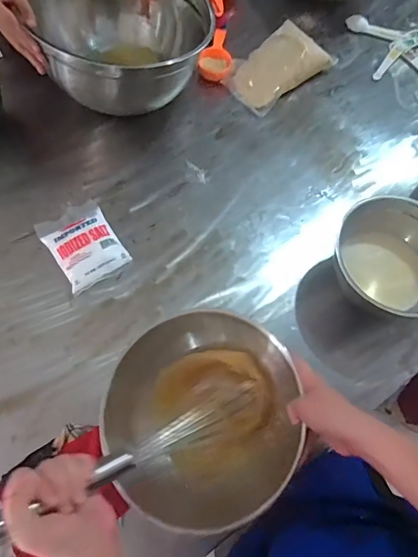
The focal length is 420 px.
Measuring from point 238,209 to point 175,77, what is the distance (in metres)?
0.253

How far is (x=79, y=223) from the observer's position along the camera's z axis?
0.675m

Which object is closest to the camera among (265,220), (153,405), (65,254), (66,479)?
(66,479)

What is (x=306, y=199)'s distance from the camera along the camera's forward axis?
738mm

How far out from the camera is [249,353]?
1.817 ft

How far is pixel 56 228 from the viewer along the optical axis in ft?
2.242

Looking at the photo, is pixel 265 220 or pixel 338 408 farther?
pixel 265 220

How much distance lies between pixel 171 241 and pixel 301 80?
0.411 metres

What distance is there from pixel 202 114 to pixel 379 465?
2.110 feet

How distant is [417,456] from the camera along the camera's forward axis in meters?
0.387

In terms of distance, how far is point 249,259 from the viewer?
2.269ft

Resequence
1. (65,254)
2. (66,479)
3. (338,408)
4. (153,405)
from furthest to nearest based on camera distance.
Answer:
(65,254), (153,405), (338,408), (66,479)

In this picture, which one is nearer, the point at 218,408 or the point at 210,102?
the point at 218,408

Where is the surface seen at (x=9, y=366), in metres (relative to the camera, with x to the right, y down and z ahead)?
(-0.279, 0.122, 0.604)

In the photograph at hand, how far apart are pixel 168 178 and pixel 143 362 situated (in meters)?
0.344

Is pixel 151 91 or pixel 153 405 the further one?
pixel 151 91

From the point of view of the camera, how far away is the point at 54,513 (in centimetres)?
36.9

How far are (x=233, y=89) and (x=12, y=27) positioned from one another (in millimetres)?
389

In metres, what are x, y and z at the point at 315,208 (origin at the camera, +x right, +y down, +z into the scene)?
(0.190, -0.125, 0.737)

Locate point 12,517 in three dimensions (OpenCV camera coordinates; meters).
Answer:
(-0.155, 0.189, 0.347)

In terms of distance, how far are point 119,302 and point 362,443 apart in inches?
15.07

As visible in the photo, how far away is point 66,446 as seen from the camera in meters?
0.569

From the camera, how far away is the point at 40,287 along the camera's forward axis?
65.4 cm
